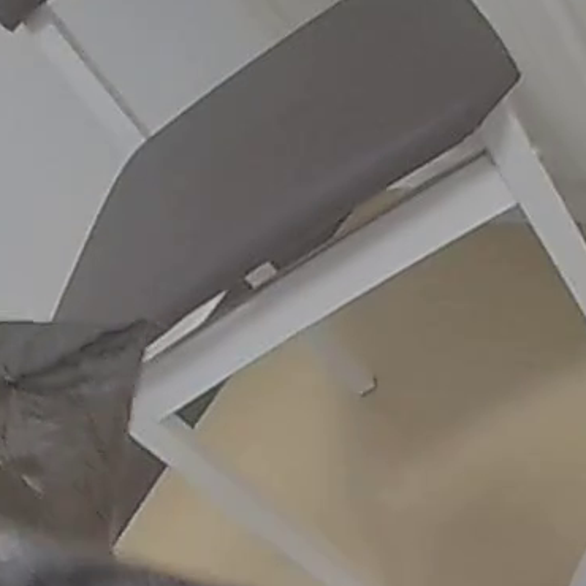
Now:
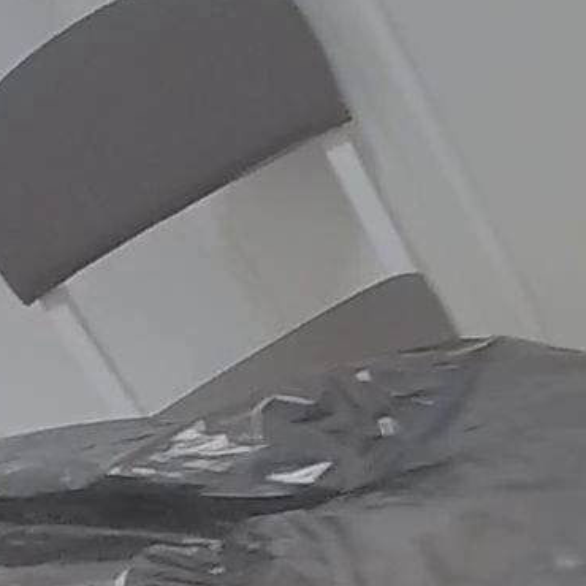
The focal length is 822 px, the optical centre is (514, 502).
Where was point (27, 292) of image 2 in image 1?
[8, 15]
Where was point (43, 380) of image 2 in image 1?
[44, 108]
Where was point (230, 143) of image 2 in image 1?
out of view
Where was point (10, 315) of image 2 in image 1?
out of view
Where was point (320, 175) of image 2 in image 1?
out of view
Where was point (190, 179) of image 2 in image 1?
out of view
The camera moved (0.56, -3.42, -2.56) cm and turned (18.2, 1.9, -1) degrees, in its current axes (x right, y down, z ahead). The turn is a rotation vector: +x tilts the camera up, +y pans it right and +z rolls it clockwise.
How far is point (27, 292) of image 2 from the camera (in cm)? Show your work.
In image 1: (8, 15)
Lens distortion: too large to triangulate
Estimated depth ≈ 74.1 cm
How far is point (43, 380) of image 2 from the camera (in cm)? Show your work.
In image 1: (44, 108)
Lens distortion: too large to triangulate
Estimated depth ≈ 108.2 cm
